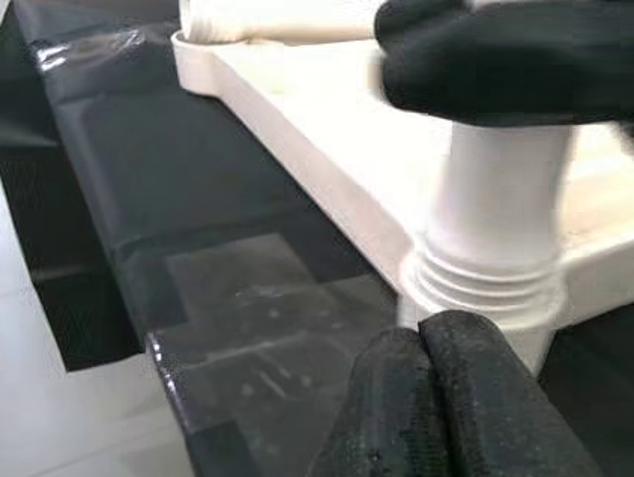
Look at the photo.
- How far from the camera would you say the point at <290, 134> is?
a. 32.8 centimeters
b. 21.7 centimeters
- a
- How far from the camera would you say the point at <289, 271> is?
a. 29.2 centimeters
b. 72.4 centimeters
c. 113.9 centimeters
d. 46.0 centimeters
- a
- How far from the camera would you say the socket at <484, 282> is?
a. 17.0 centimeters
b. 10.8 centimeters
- a
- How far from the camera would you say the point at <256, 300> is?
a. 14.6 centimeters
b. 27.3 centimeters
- b
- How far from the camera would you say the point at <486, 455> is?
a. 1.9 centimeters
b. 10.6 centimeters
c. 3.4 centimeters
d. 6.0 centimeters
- d
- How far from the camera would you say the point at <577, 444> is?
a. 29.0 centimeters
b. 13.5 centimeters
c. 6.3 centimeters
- c
